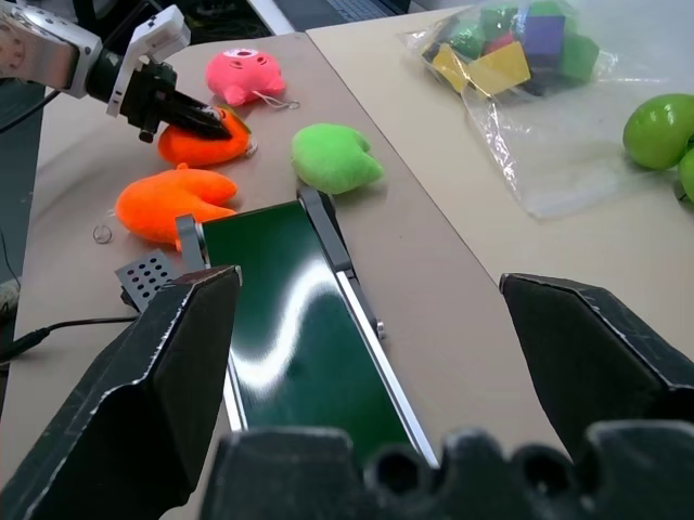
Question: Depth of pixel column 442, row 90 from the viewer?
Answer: 564 millimeters.

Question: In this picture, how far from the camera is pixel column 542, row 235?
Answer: 397 millimeters.

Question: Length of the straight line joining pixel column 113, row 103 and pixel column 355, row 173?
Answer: 232 millimeters.

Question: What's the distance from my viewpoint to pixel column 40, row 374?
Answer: 300 millimeters.

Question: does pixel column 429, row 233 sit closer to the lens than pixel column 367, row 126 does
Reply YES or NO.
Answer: YES.

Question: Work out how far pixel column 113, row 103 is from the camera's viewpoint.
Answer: 391 millimeters.

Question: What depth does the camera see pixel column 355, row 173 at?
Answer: 409 millimeters.

